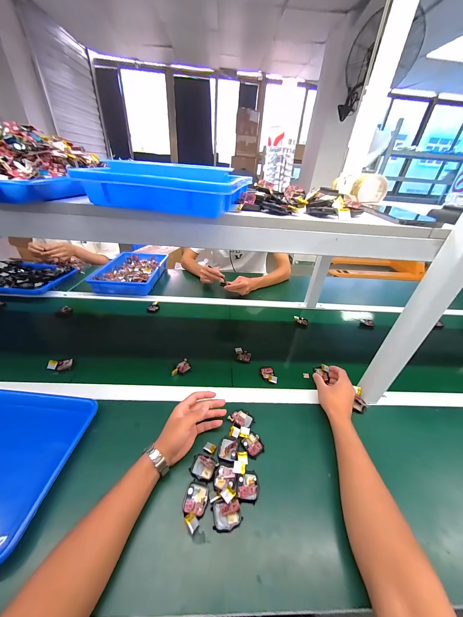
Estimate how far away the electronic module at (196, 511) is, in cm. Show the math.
Opposite edges: (205, 483), (190, 534)
Physical size ≈ 8.8 cm
Size in the image = √((205 - 190)² + (534 - 483)²) = 53 px
Focal length ≈ 220 px
Distance = focal length × physical size / size in the image = 220 × 8.8 / 53 = 36.5 cm
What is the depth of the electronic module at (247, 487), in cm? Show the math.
Opposite edges: (247, 471), (247, 502)
Physical size ≈ 5.6 cm
Size in the image = 502 - 471 = 31 px
Distance = focal length × physical size / size in the image = 220 × 5.6 / 31 = 39.7 cm
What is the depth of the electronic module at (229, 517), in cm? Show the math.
Opposite edges: (221, 500), (221, 532)
Physical size ≈ 5.3 cm
Size in the image = 532 - 500 = 32 px
Distance = focal length × physical size / size in the image = 220 × 5.3 / 32 = 36.4 cm
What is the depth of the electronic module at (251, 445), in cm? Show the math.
Opposite edges: (243, 438), (256, 458)
Physical size ≈ 4.9 cm
Size in the image = √((256 - 243)² + (458 - 438)²) = 24 px
Distance = focal length × physical size / size in the image = 220 × 4.9 / 24 = 44.9 cm
